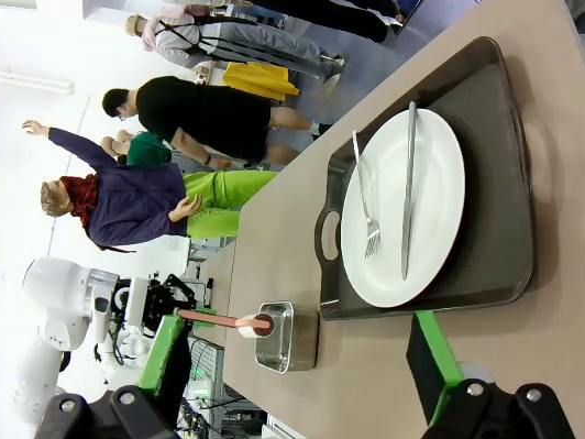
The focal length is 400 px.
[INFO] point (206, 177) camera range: 2.27 metres.
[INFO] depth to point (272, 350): 0.80 metres.
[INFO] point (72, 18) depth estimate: 3.77 metres.
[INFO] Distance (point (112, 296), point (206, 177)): 1.74 metres.
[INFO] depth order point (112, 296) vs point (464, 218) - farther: Point (112, 296).
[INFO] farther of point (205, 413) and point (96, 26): Point (96, 26).
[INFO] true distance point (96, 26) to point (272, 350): 4.73 metres.
